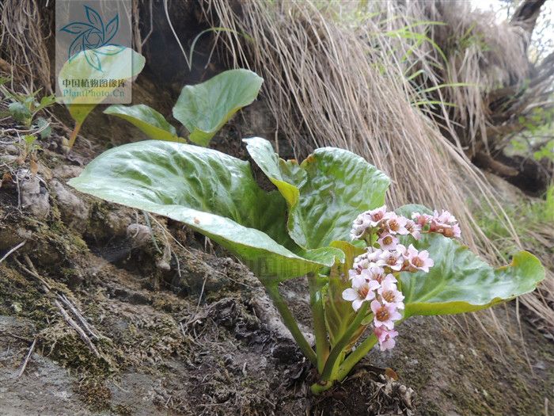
Query: The spot at column 434, row 239 or the pink flower cluster @ column 390, row 263, farther from camera?
Result: the spot at column 434, row 239
Query: The spot at column 536, row 349 or the spot at column 96, row 234, farther from camera?
Result: the spot at column 536, row 349
Query: depth from camera for the rosette of leaves @ column 299, row 233
Answer in inches. Round it.
Result: roughly 18 in
Query: Tell me how far into the scene the large green leaf @ column 204, row 202 sits, measured from the camera. Answer in inches. Round it.
Result: roughly 17 in
Query: How much distance separates the camera from the spot at column 19, row 173 (inches)? Round it.
Result: roughly 19 in
